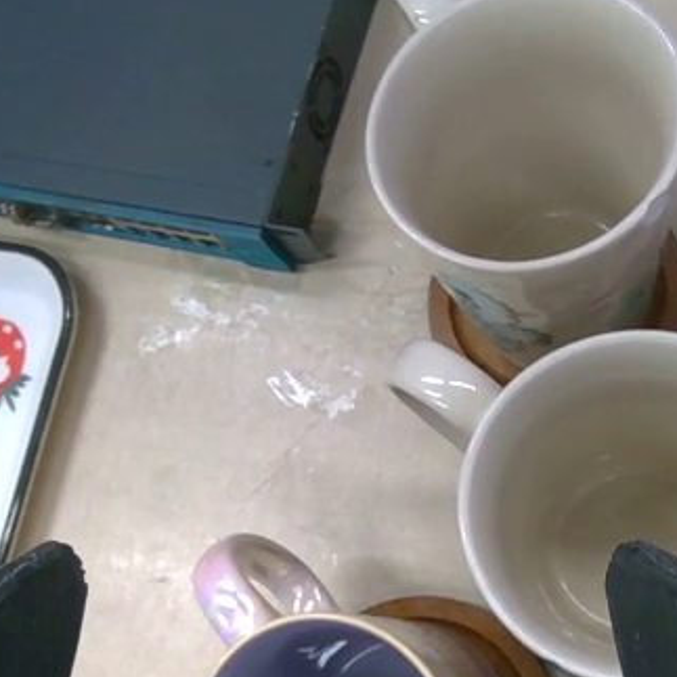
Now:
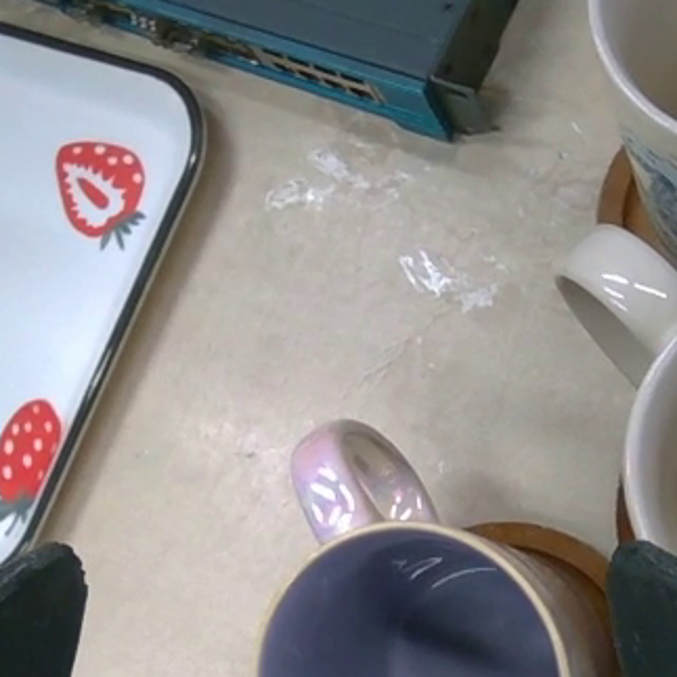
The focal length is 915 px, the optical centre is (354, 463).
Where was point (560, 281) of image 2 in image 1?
[393, 388]
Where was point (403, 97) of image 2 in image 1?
[244, 242]
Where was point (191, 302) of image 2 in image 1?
[85, 449]
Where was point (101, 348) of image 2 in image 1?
[8, 504]
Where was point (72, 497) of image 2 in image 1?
hidden
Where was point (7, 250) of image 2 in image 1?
out of view
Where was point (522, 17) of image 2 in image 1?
[337, 159]
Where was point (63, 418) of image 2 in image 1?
out of view
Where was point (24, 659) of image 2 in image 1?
on the gripper
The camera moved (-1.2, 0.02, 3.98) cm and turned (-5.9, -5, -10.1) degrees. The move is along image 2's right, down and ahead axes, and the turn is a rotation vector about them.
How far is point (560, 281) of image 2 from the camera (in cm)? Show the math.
Same point in image 1: (393, 388)
Lens distortion: small
With the camera's turn undone = (393, 388) rotated by (5.9, 5, 10.1) degrees = (496, 307)
Disparity in x = 496 − 560 = -64 px
Pixels from centre = 496 − 354 = 142 px
Depth = (focal length × move right − pixels from centre × move ahead) / disparity = (915 × (-1.2) − 142 × 3.98) / (-64) = (-1098 − 565.16) / (-64) = -1663.16 / (-64) = 26.0 cm
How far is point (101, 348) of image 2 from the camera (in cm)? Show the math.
Same point in image 1: (8, 504)
Lens distortion: small
With the camera's turn undone = (8, 504) rotated by (5.9, 5, 10.1) degrees = (101, 357)
Disparity in y = 357 − 348 = 9 px, too small to triangulate
Depth by eye ≈ 42.9 cm
